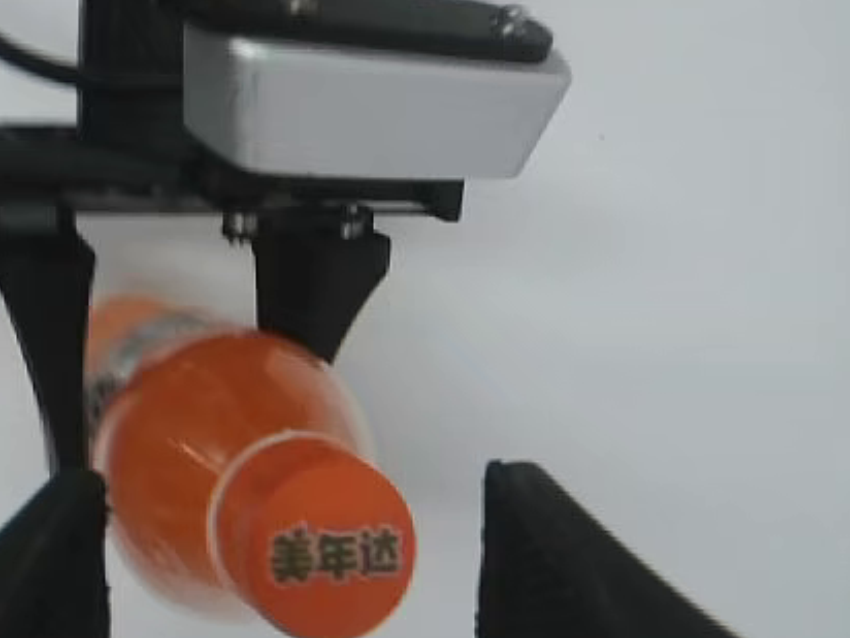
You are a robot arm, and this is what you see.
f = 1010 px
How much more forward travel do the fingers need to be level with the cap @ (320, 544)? About 33 millimetres.
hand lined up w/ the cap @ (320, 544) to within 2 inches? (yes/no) Yes.
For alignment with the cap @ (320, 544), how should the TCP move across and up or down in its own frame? Right by 3 millimetres and down by 24 millimetres.
